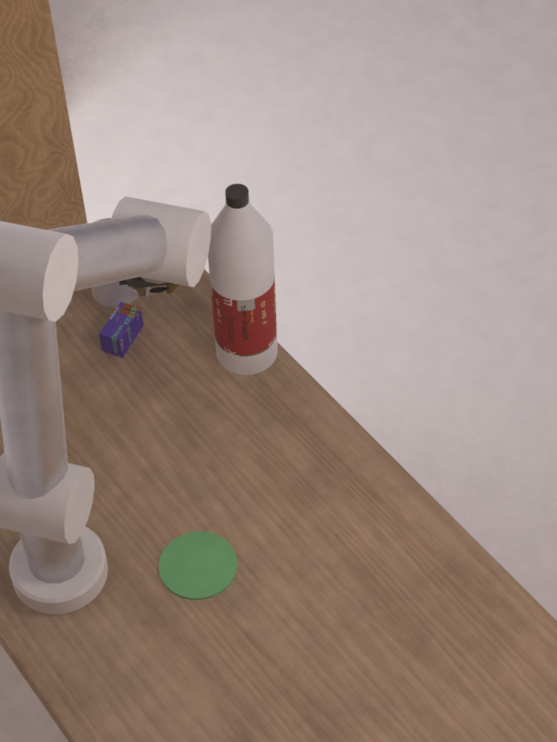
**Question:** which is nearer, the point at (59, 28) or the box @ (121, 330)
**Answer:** the box @ (121, 330)

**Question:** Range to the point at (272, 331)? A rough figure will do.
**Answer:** about 2.0m

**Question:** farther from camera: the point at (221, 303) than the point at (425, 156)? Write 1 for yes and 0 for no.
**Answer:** 0

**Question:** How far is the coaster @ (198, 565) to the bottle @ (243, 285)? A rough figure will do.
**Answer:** about 0.4m

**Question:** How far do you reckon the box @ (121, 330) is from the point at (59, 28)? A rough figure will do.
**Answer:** about 1.8m

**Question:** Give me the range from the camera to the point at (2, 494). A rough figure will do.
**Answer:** about 1.7m

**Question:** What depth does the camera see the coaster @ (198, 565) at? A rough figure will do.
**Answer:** about 1.8m

